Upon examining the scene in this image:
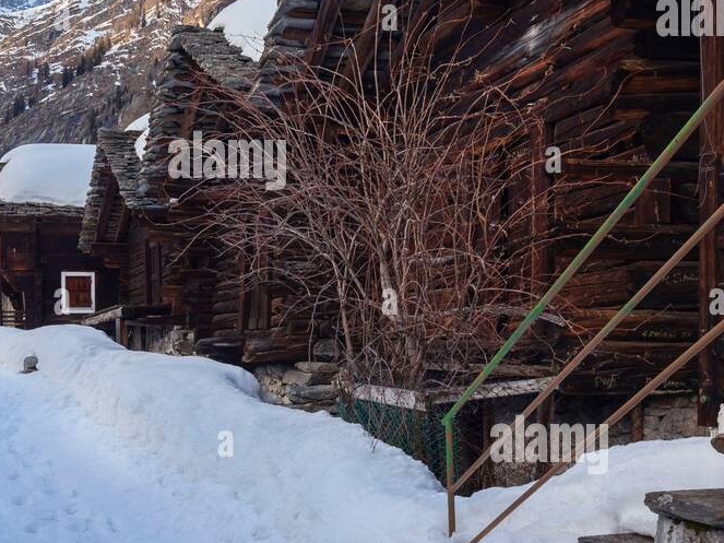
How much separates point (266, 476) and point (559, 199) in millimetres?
3257

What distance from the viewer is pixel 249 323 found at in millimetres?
13100

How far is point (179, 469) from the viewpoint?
24.8 ft

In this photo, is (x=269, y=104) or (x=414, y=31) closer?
(x=269, y=104)

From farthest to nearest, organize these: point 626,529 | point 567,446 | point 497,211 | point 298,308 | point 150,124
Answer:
point 150,124, point 298,308, point 497,211, point 567,446, point 626,529

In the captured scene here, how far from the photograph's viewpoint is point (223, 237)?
7971 mm

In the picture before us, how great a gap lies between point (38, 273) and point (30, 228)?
1453 millimetres

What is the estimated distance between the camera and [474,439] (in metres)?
7.26

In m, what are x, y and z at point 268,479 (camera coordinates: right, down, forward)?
(-0.75, 1.61, 6.42)

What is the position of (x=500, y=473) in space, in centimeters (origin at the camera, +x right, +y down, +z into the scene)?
(104, 156, 674)

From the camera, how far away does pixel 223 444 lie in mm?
7366

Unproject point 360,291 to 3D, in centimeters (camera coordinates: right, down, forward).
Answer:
(-3, 15, 680)

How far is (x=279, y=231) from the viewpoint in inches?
270

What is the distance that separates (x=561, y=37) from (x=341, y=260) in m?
2.67

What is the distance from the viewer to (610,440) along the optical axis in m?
6.99

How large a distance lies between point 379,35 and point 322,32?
2.07ft

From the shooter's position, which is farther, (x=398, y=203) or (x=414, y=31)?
(x=414, y=31)

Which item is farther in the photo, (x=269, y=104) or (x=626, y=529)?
(x=269, y=104)

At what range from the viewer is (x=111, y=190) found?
61.0 ft

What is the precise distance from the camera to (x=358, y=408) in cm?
716

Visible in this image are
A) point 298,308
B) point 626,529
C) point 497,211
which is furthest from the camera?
point 298,308

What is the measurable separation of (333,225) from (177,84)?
18.5 ft

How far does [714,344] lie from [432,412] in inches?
83.4
